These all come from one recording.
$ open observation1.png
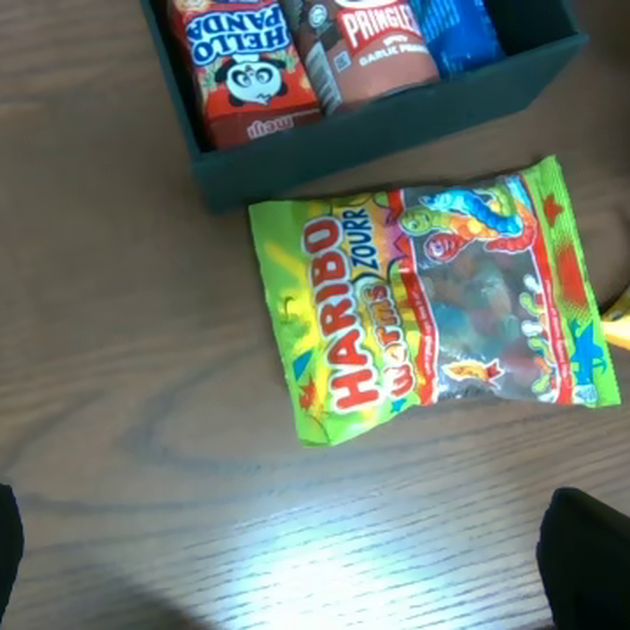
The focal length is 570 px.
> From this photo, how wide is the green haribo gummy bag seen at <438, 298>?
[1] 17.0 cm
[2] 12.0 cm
2
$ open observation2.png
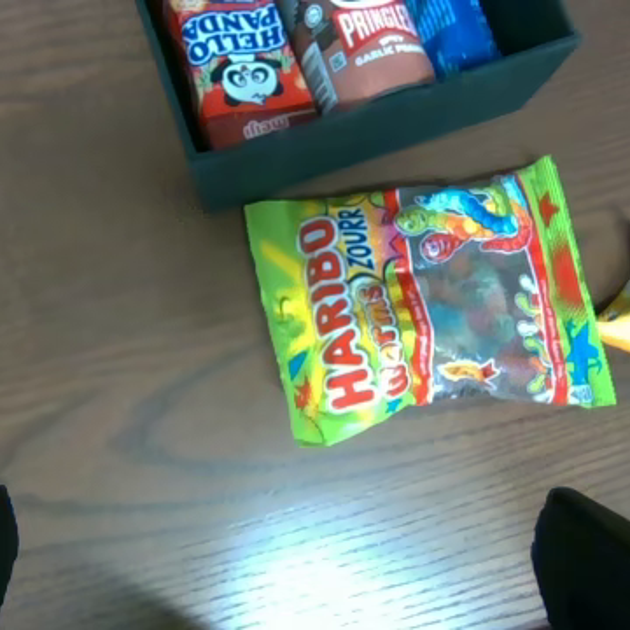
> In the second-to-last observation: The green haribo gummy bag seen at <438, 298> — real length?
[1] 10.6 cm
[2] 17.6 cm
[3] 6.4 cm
2
